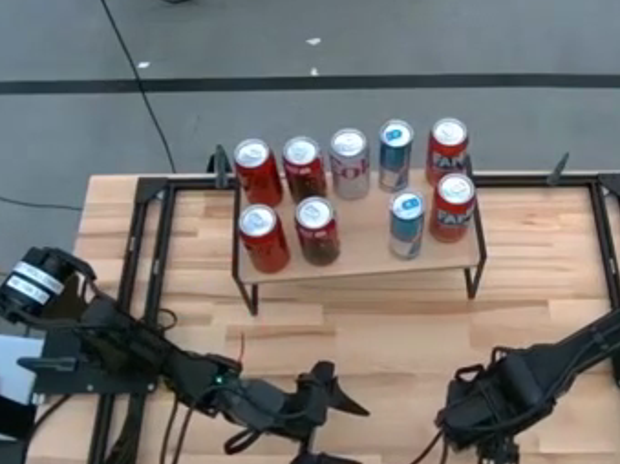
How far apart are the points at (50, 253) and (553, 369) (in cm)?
60.2
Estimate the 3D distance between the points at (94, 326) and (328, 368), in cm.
33.6
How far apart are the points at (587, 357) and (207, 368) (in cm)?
49.1
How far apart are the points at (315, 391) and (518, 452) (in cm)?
29.1
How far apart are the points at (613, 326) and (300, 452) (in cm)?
45.5
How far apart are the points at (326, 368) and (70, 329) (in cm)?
35.2
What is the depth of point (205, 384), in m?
0.795
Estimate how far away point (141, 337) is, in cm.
72.1
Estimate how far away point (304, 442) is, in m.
0.832
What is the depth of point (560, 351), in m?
0.663
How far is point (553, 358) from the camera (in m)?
0.662
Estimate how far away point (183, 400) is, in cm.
79.6
